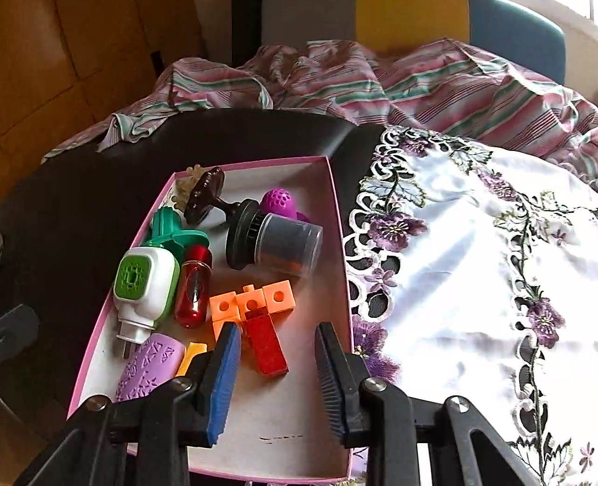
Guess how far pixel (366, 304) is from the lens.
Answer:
~21.5 centimetres
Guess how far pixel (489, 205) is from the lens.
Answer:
~29.3 centimetres
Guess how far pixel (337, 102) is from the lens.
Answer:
~58.9 centimetres
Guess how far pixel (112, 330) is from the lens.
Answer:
~19.3 centimetres
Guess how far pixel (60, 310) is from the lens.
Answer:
~22.9 centimetres
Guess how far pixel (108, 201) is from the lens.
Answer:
~36.9 centimetres
